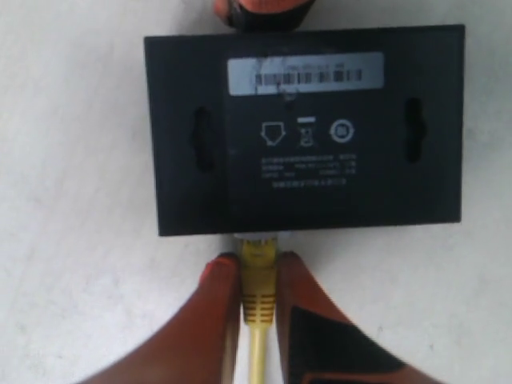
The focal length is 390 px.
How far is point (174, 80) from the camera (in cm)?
8.9
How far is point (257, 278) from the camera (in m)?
0.11
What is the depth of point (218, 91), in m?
0.09
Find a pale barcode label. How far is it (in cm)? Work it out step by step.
Pixel: (308, 74)
Edges: (228, 77), (383, 70)
Apparent span = √((383 - 228)² + (77 - 70)²) = 155 px
Real span ≈ 3.5 cm
Depth = focal length · real span / apparent span = 390 · 3.5 / 155 = 8.8 cm
